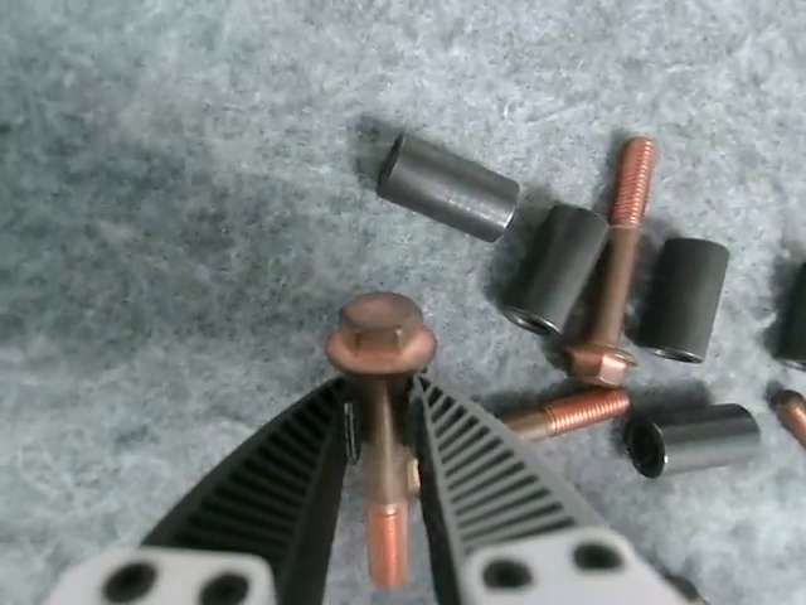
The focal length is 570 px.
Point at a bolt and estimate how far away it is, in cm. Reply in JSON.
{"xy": [382, 347], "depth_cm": 11.2}
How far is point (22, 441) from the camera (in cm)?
13.2
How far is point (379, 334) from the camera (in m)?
0.111
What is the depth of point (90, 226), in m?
0.137
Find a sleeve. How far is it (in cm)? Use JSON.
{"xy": [447, 187], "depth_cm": 14.5}
